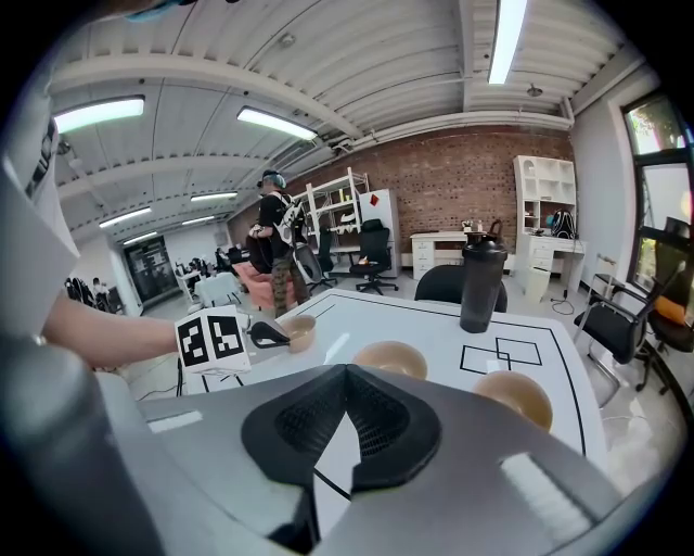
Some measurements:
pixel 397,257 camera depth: 2.77m.
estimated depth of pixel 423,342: 0.32m.
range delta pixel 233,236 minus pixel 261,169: 2.65m.
